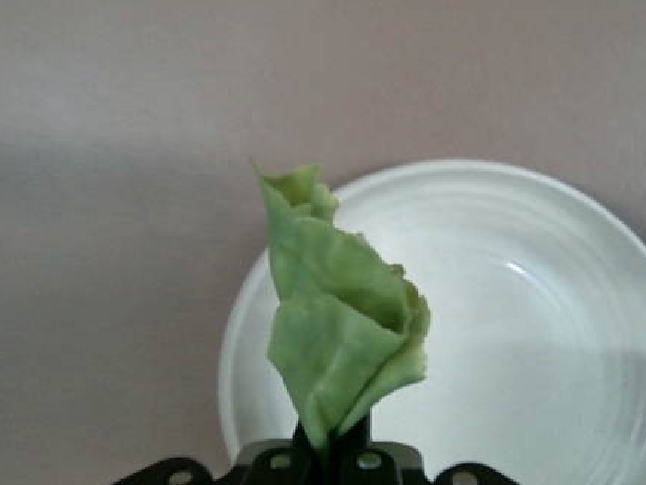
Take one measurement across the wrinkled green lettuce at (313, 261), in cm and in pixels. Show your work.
True span ≈ 6.5 cm
Opposite edges: (272, 176), (380, 397)
Apparent span = sqrt((380 - 272)^2 + (397 - 176)^2) = 246 px
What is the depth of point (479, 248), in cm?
25.4
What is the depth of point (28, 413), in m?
0.277
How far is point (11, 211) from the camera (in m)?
0.269
